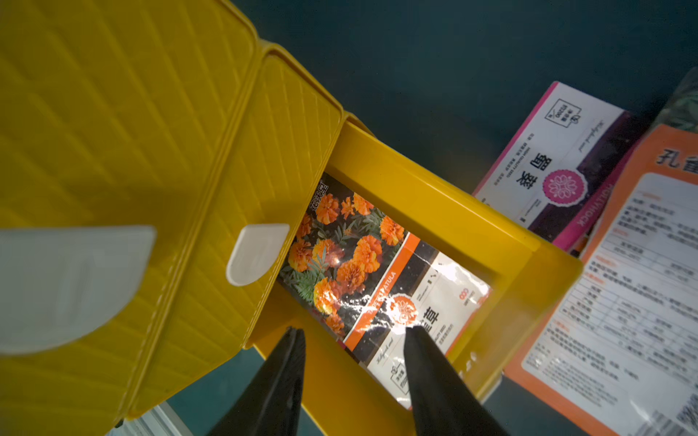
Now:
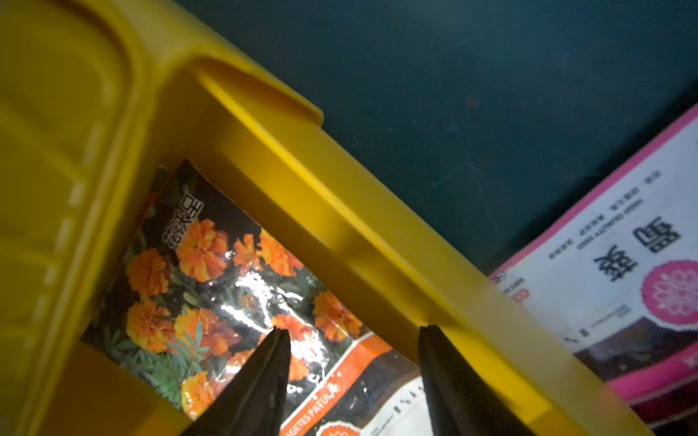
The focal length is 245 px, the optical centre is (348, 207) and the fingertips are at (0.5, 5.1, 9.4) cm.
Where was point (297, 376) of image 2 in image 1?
[374, 270]
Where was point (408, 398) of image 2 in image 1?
[434, 273]
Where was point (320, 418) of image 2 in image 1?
[388, 294]
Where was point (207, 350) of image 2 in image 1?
[327, 264]
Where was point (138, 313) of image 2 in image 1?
[295, 247]
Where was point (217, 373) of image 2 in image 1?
[332, 277]
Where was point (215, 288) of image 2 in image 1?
[332, 227]
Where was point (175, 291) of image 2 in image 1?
[314, 232]
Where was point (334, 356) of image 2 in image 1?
[392, 254]
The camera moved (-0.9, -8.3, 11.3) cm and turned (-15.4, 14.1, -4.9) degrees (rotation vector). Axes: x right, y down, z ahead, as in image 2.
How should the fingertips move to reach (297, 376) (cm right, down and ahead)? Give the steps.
Match in image 1: (374, 270)
Lens distortion: small
With the camera's turn undone = (374, 270) rotated by (15.4, -14.1, 4.9) degrees = (311, 202)
Parallax in y = 202 - 376 = -174 px
Pixels from centre = 202 - 207 = -5 px
Depth = (focal length * move down - pixels from centre * move ahead) / parallax = (245 * (-8.3) - (-5) * 11.3) / (-174) = (-2033.5 - (-56.5)) / (-174) = -1977 / (-174) = 11.4 cm
Right of the camera ~ -2.4 cm
Down from the camera ~ 7.4 cm
Offset = (right, down, depth) - fingertips = (-2.4, 7.4, 11.4) - (0.5, 5.1, 9.4) = (-2.9, 2.3, 2.0) cm
Would closing now pinch that exact spot? no
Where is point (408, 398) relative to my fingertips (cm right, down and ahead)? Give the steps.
Match in image 1: (434, 273)
Lens distortion: small
With the camera's turn undone = (434, 273) rotated by (15.4, -14.1, 4.9) degrees = (366, 208)
Parallax in y = 208 - 398 = -190 px
Pixels from centre = 208 - 207 = 1 px
Depth = (focal length * move down - pixels from centre * move ahead) / parallax = (245 * (-8.3) - 1 * 11.3) / (-190) = (-2033.5 - 11.3) / (-190) = -2044.8 / (-190) = 10.8 cm
Right of the camera ~ 2.6 cm
Down from the camera ~ 7.9 cm
Offset = (right, down, depth) - fingertips = (2.6, 7.9, 10.8) - (0.5, 5.1, 9.4) = (2.1, 2.8, 1.4) cm
Would closing now pinch that exact spot? no
